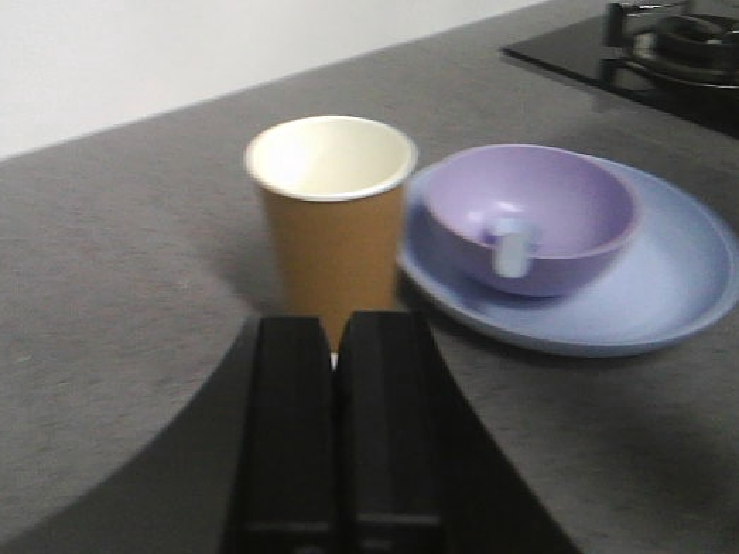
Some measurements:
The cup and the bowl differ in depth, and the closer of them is the cup.
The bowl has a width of 5.0 inches.
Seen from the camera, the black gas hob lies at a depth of 27.2 inches.
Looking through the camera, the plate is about 17.7 inches away.
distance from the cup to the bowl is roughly 8.9 inches
